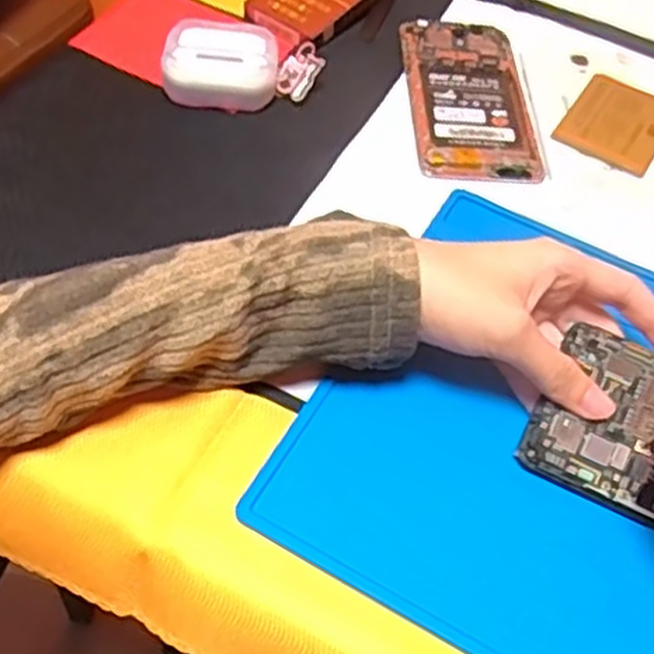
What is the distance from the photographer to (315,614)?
315 mm

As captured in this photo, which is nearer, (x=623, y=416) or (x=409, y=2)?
(x=623, y=416)

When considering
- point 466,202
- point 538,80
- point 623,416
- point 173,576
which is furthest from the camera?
point 538,80

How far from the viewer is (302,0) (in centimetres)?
53.5

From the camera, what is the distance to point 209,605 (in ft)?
1.05

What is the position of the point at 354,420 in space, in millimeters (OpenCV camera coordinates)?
(12, 40, 360)

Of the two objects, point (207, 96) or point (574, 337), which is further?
point (207, 96)

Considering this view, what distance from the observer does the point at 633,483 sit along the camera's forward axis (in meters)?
0.35

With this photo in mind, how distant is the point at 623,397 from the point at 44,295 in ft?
0.80

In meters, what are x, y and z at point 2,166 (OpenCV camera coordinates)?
(-0.175, -0.086, 0.444)

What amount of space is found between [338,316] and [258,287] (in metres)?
0.04

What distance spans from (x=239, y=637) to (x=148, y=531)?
55mm

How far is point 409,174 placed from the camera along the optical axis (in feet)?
1.54

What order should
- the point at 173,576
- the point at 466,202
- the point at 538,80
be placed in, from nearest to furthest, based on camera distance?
the point at 173,576
the point at 466,202
the point at 538,80

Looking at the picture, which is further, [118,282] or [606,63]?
[606,63]

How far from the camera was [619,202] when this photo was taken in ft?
1.54

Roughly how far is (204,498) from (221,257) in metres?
0.10

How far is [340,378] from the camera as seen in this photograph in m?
0.38

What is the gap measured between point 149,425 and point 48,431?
0.04m

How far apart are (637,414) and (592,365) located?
0.03 m

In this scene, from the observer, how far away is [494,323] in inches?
13.32

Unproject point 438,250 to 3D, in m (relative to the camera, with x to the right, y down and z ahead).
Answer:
(0.045, -0.031, 0.343)

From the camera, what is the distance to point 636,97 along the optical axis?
511 mm
